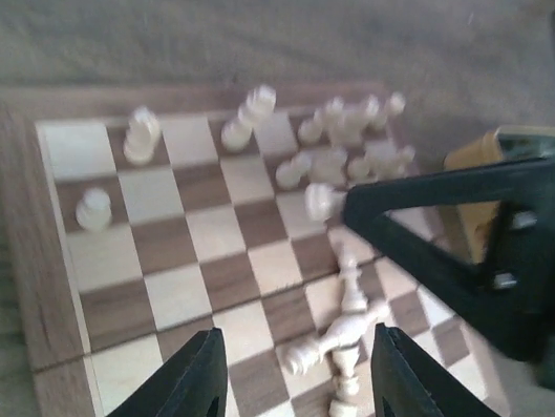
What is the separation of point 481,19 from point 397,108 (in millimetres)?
331

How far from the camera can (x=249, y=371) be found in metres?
0.228

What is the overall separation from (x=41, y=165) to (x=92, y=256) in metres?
0.054

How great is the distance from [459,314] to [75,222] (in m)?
0.185

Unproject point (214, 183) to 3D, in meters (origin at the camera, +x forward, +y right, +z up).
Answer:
(0.255, -0.038, 0.016)

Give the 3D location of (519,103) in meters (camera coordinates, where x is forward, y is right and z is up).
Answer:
(0.502, 0.308, 0.133)

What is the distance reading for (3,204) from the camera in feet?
0.666

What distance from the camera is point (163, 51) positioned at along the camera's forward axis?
297 millimetres

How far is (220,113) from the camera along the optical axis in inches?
10.74

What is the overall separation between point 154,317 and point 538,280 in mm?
175

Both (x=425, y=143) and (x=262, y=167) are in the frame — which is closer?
(x=262, y=167)

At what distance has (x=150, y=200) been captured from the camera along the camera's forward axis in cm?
23.4

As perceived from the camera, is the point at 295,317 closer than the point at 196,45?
Yes

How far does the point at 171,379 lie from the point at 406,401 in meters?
0.040

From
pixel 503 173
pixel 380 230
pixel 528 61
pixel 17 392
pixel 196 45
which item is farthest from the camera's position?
pixel 528 61

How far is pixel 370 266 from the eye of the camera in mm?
287

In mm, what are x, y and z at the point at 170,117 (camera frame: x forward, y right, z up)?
(256, -66, 56)

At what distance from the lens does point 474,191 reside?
133 millimetres

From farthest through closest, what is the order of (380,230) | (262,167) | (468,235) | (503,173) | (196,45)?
(468,235) > (196,45) > (262,167) > (380,230) > (503,173)

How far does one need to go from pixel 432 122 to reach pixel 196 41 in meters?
0.243

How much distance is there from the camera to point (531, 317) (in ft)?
0.409

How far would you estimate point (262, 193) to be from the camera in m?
0.267

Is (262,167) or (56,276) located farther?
(262,167)
